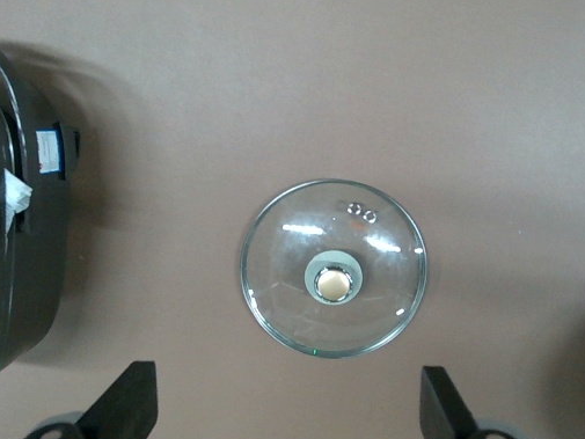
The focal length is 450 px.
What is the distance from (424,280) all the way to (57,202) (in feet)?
1.472

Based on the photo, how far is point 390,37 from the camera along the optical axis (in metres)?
0.529

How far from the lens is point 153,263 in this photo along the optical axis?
60.0cm

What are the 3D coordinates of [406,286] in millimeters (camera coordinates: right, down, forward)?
(149, 88, 581)

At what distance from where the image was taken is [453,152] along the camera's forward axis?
547 millimetres

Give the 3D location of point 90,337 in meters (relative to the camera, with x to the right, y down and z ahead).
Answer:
(-0.274, 0.161, 0.625)

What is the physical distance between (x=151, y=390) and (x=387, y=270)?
1.515 ft

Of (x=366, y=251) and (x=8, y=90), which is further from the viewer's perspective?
(x=366, y=251)

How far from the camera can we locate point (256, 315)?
0.600m

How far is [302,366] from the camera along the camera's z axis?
0.611 meters

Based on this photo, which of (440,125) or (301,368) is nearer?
(440,125)

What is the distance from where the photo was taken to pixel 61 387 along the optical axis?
2.108 feet

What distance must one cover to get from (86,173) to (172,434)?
38.1 cm

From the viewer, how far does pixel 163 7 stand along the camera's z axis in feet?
1.775

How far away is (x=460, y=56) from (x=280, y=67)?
21.6cm

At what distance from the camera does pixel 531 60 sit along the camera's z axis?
1.711ft

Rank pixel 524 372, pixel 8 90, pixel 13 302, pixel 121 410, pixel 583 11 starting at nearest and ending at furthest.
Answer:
pixel 121 410 → pixel 8 90 → pixel 13 302 → pixel 583 11 → pixel 524 372

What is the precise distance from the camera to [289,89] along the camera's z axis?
1.798 feet

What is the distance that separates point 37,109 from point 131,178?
0.136 m

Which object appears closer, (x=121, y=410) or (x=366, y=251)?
(x=121, y=410)

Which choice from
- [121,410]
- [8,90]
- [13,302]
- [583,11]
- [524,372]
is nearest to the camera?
[121,410]

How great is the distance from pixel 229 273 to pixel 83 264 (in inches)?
7.65

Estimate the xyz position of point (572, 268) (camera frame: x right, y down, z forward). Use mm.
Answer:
(365, 63, 561)
